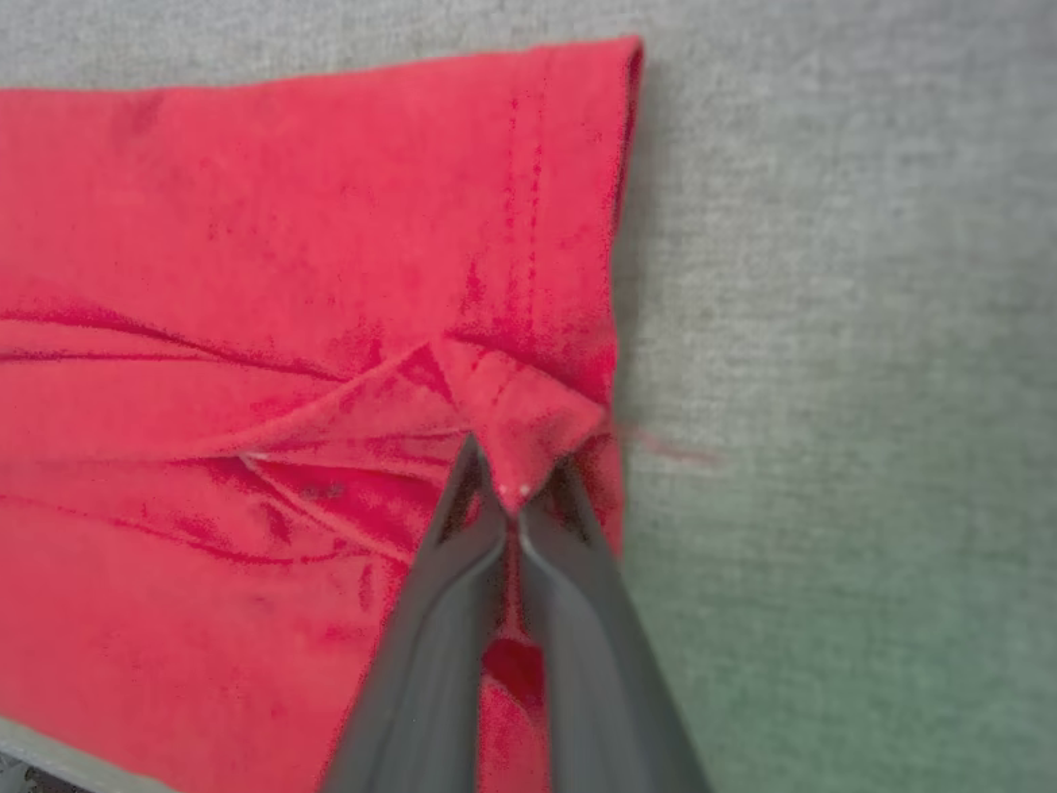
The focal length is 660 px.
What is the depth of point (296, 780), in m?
0.125
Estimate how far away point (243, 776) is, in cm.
13.0
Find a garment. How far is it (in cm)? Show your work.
Pixel: (118, 266)
Opposite edges: (143, 91), (143, 776)
Apparent size = 776 − 91 = 685 px
Actual size ≈ 14.3 cm
Depth = focal length × actual size ÷ apparent size = 660 × 14.3 ÷ 685 = 13.8 cm
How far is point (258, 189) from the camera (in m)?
0.116
